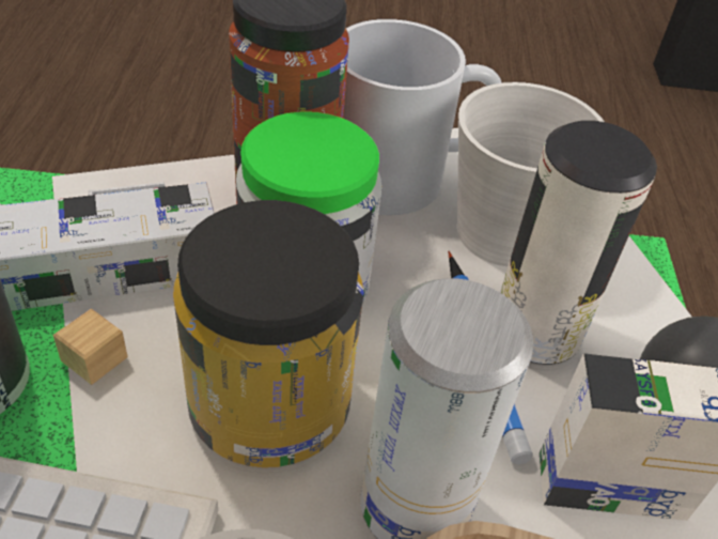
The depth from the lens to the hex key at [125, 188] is fifty-two centimetres.
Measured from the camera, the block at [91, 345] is forty centimetres away.
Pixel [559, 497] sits thirty-eight centimetres from the camera.
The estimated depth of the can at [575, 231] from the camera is thirty-seven centimetres.
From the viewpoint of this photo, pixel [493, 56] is two hundred nine centimetres away.
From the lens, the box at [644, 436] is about thirty-three centimetres away.
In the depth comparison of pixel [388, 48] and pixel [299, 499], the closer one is pixel [299, 499].
